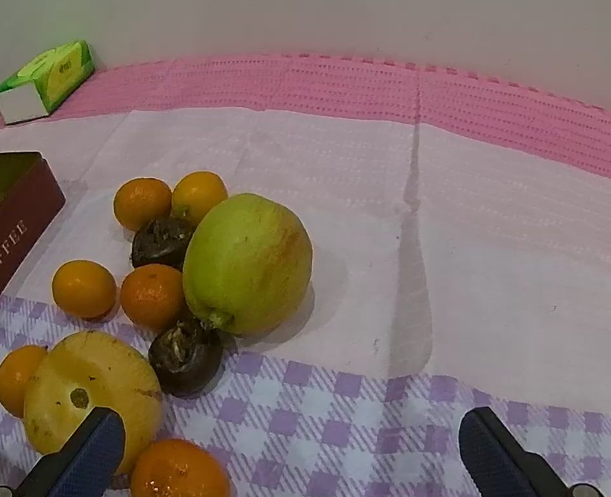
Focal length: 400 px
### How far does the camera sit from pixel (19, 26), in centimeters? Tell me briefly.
45.2 cm, roughly.

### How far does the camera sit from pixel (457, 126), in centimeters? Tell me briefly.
34.7 cm, roughly.

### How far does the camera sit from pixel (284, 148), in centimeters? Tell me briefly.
32.3 cm, roughly.

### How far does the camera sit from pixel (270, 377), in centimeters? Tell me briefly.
19.0 cm, roughly.

